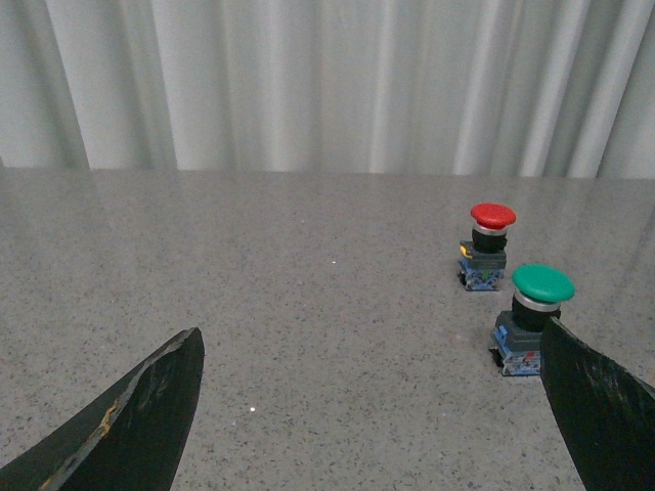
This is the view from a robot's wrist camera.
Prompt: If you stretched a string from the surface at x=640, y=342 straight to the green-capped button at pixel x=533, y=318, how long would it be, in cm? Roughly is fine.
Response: Straight line: 13 cm.

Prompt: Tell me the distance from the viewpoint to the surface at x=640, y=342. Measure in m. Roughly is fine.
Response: Its depth is about 0.32 m.

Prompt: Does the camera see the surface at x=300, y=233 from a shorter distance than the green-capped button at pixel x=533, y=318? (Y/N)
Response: N.

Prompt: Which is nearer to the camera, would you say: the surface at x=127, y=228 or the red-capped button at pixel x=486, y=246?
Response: That's the red-capped button at pixel x=486, y=246.

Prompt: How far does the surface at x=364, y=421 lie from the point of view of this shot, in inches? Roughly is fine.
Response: About 10 in from the camera.

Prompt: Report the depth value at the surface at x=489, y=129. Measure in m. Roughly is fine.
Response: It's about 0.65 m away.

